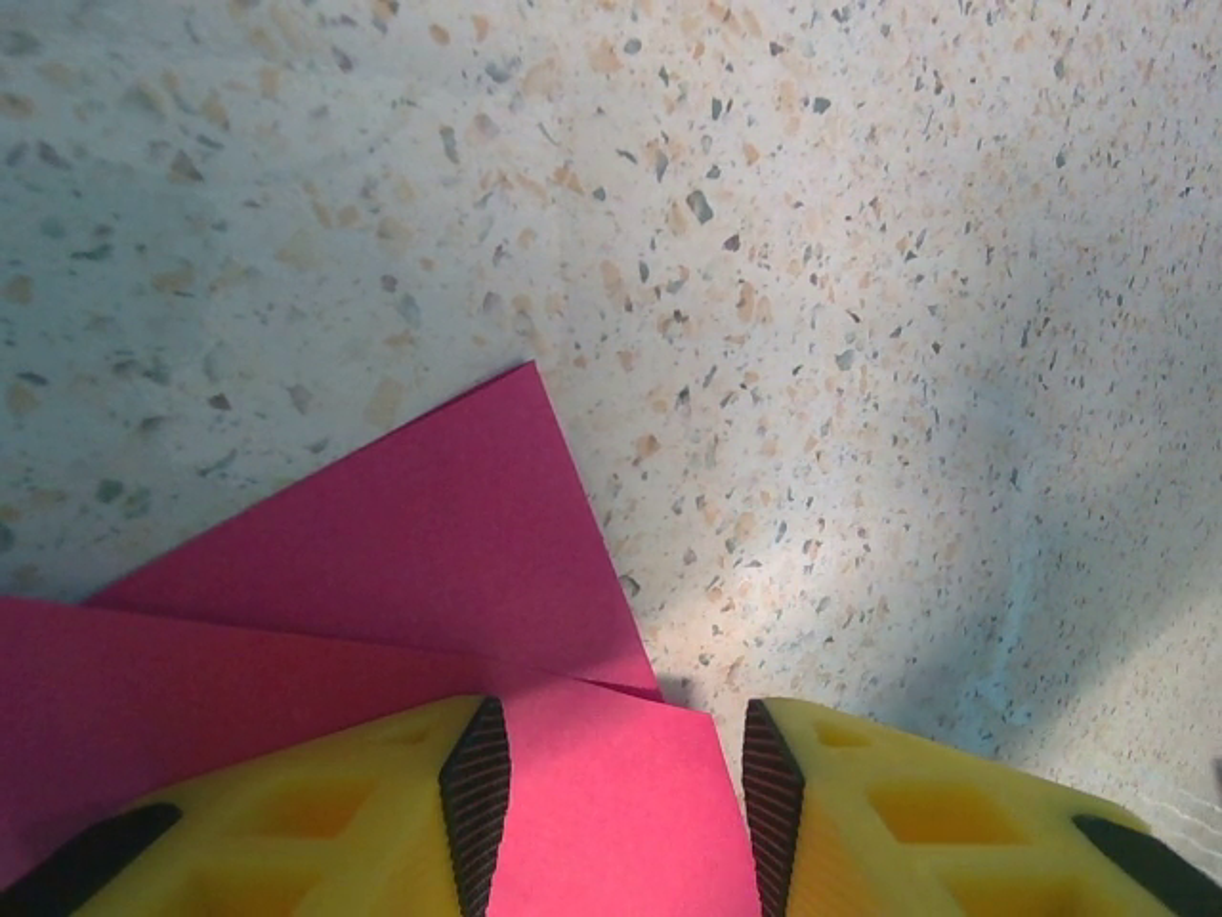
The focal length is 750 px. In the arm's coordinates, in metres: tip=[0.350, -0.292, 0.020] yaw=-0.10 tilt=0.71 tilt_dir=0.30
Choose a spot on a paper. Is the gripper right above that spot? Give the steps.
Paper: at (125, 705)
Going straight down, the gripper lands at: (582, 702)
Gap right in the picture: about -0.051 m
Gap up in the picture: about 0.018 m
Picture right, in the arm's axes = (cos(yaw), sin(yaw)) = (cos(-0.10), sin(-0.10)) = (0.995, -0.100)
Picture up, in the arm's axes = (-sin(yaw), cos(yaw)) = (0.100, 0.995)
Move = gap right * picture right + gap up * picture up = -0.051 * (0.995, -0.100) + 0.018 * (0.100, 0.995) = (-0.049, 0.023) m
New position = tip + move = (0.350, -0.292) + (-0.049, 0.023) = (0.301, -0.269) m
Length of the move = sqrt((-0.049)^2 + 0.023^2) = 0.054 m
Lined up (within 0.02 m)? 0.054 >= 0.02, so no
